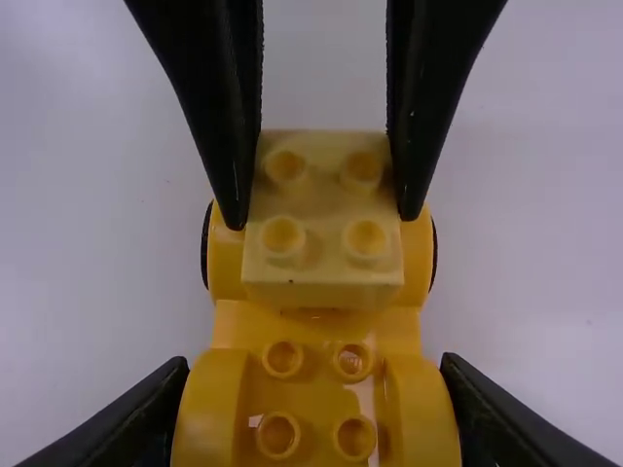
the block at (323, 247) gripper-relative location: 2 millimeters to the right, 36 millimeters up, 0 millimeters forward
